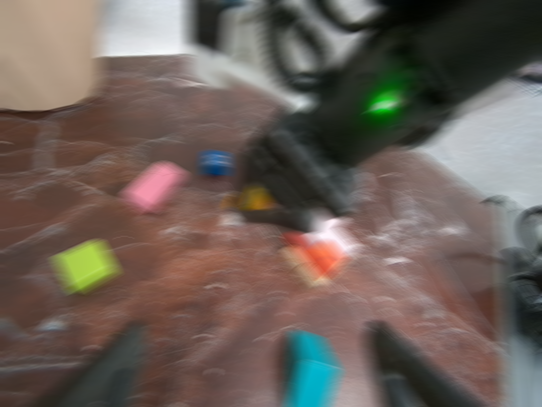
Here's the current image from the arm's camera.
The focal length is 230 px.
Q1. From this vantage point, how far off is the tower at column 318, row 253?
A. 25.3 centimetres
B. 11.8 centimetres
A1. A

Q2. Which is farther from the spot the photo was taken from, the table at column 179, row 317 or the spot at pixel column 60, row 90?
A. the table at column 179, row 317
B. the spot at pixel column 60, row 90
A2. B

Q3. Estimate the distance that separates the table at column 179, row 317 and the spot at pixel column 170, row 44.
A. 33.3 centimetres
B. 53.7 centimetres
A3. B

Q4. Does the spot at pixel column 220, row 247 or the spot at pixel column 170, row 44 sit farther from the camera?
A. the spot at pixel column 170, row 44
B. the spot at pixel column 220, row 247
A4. A

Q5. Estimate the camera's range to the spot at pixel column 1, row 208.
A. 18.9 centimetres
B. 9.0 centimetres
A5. A

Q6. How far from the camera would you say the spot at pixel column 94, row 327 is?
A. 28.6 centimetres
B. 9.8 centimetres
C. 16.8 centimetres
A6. C

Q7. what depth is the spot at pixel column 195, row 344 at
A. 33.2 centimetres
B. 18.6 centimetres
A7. B

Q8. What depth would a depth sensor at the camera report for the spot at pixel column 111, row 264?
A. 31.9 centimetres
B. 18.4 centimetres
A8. B

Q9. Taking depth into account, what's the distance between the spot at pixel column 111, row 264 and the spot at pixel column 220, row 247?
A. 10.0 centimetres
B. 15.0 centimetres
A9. A

